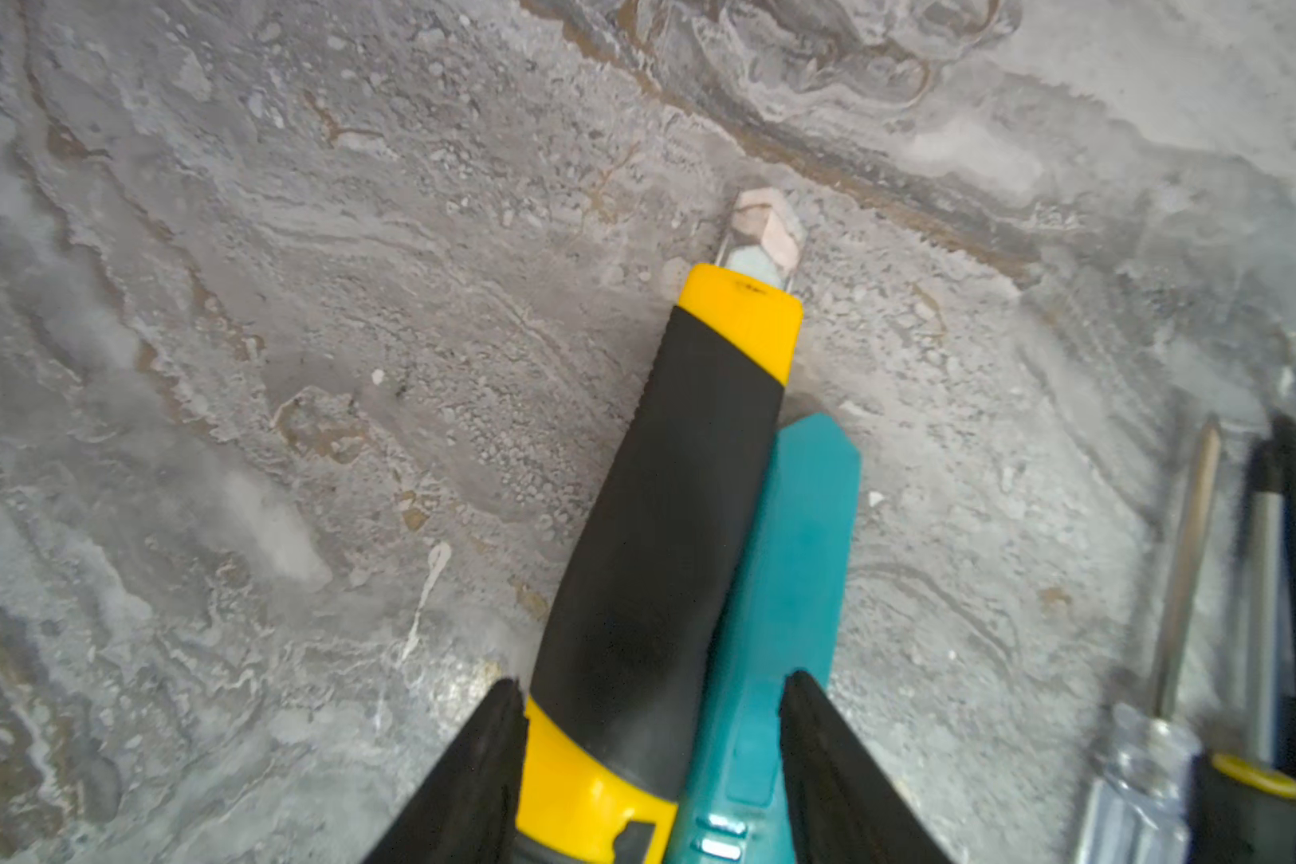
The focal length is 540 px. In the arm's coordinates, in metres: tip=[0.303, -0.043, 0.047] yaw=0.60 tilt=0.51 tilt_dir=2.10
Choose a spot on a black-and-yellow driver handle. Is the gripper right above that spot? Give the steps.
Black-and-yellow driver handle: at (615, 693)
Where the gripper would land: (641, 658)
Offset right in the picture ≈ -0.005 m
Offset up in the picture ≈ -0.006 m
Picture right, in the arm's axes = (cos(yaw), sin(yaw)) = (cos(0.60), sin(0.60)) = (0.825, 0.565)
Picture up, in the arm's axes = (-sin(yaw), cos(yaw)) = (-0.565, 0.825)
Move = offset right × picture right + offset up × picture up = -0.005 × (0.825, 0.565) + (-0.006) × (-0.565, 0.825) = (-0.001, -0.008) m
Goal = tip + move = (0.303, -0.043) + (-0.001, -0.008) = (0.302, -0.051) m
Length of the move = √((-0.001)² + (-0.008)²) = 0.008 m
Lined up (within 0.02 m)? 0.008 < 0.02, so yes
